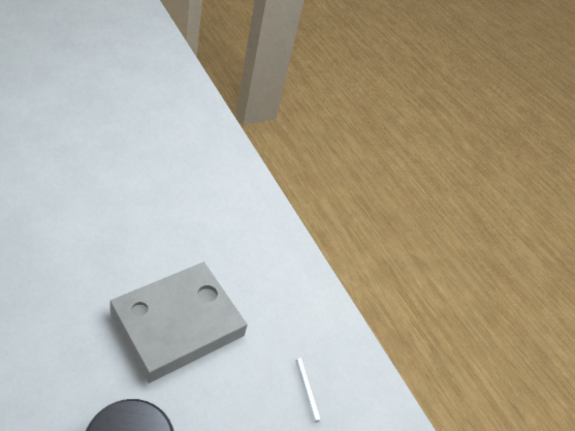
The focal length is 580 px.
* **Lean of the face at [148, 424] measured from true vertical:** 90 degrees
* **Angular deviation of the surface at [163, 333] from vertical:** 90 degrees
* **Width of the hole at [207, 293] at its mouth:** 2 centimetres
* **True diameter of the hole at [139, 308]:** 2 centimetres
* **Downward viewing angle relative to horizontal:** 46 degrees
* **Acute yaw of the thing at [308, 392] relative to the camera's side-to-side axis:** 74 degrees
